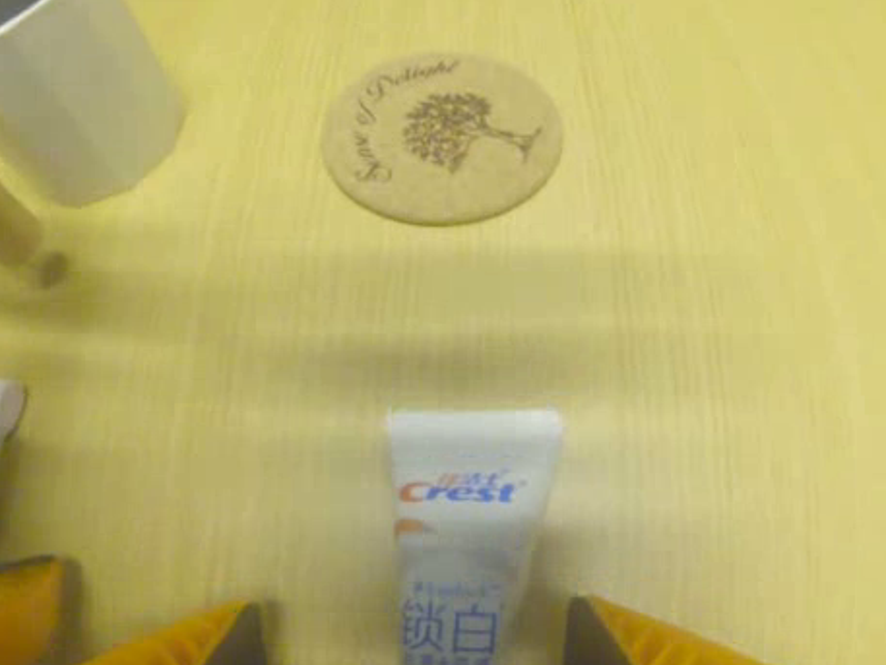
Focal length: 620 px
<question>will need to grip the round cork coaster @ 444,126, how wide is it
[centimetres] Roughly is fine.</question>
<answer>9 centimetres</answer>
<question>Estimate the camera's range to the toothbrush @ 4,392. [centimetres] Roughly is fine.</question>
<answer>18 centimetres</answer>
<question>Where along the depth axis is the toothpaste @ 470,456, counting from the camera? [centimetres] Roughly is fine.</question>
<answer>16 centimetres</answer>
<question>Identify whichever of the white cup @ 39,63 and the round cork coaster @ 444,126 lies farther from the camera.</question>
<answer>the round cork coaster</answer>
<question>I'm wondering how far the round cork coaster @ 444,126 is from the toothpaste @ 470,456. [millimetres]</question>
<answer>139 millimetres</answer>
